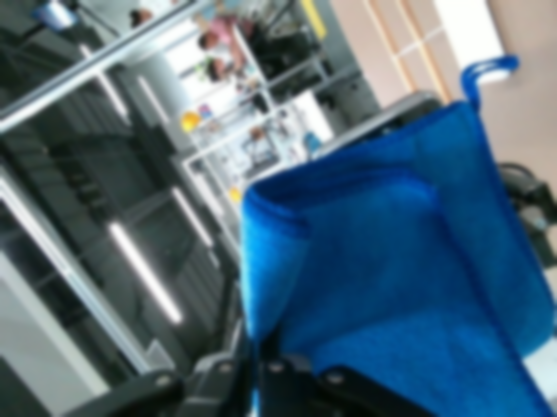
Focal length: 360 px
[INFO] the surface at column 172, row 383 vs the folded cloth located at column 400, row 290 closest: the surface at column 172, row 383
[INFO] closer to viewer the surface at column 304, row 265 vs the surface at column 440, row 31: the surface at column 304, row 265
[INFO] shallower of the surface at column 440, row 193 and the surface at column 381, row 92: the surface at column 440, row 193
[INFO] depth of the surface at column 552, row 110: 540 millimeters
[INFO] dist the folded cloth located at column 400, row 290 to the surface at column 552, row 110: 565 millimeters
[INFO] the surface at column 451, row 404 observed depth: 137 millimeters
